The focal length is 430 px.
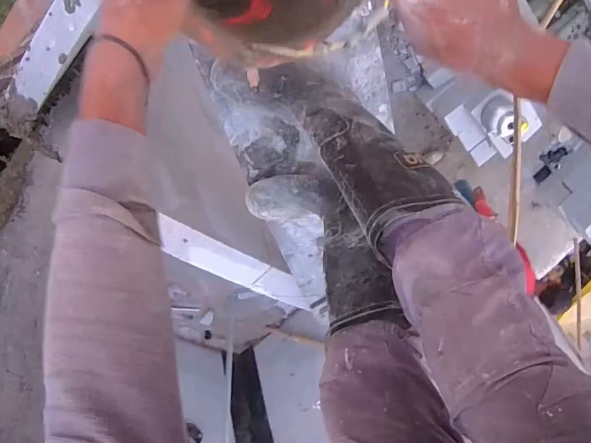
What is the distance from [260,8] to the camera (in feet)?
1.58

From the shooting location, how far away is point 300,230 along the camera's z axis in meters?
0.92

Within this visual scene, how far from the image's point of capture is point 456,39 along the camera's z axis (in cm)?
27.8

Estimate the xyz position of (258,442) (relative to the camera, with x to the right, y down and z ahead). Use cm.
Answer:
(-36.7, 210.7, 366.5)

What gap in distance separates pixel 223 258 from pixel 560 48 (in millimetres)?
871

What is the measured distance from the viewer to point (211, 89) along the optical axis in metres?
0.68

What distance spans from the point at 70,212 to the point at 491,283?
366mm

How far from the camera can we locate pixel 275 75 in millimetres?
627

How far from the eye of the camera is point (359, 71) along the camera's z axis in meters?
0.70

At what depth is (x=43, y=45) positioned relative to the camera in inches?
23.29

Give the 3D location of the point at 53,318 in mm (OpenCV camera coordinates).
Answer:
(-153, 66, 236)

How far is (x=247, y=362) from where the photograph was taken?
4251mm

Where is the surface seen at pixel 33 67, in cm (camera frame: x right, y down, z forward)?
(-46.9, -25.3, 61.4)

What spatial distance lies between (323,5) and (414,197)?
25.7cm

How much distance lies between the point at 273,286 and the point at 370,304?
0.51 metres

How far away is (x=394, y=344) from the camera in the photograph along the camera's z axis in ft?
1.79
